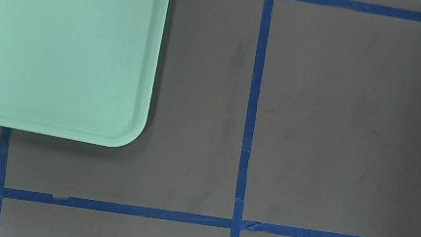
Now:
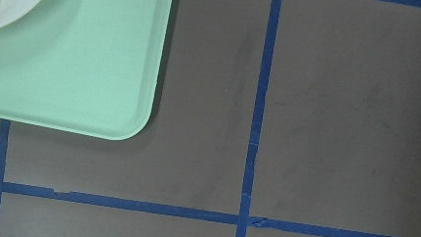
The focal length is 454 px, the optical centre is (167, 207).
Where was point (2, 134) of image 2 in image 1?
[3, 142]
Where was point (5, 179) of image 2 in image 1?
[5, 185]
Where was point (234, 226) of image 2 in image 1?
[228, 230]
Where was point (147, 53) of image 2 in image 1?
[143, 63]
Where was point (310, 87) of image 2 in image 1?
[299, 96]
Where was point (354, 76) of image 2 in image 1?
[342, 85]
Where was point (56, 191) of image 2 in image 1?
[55, 196]
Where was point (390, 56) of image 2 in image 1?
[376, 65]
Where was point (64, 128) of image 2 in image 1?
[63, 136]
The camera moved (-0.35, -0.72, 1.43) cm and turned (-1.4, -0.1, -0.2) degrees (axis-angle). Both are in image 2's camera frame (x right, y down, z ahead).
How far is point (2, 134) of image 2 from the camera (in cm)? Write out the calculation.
Match in image 1: (3, 142)
Lens distortion: small
Corrected for the turn = (3, 142) rotated by (1.4, 0.1, 0.2) degrees = (4, 130)
Parallax in y = 130 - 134 = -4 px, too small to triangulate
Estimated depth ~ 43.9 cm
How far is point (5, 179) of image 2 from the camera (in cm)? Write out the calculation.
Match in image 1: (5, 185)
Lens distortion: small
Corrected for the turn = (5, 185) rotated by (1.4, 0.1, 0.2) degrees = (6, 173)
Parallax in y = 173 - 179 = -6 px, too small to triangulate
Estimated depth ~ 44.2 cm
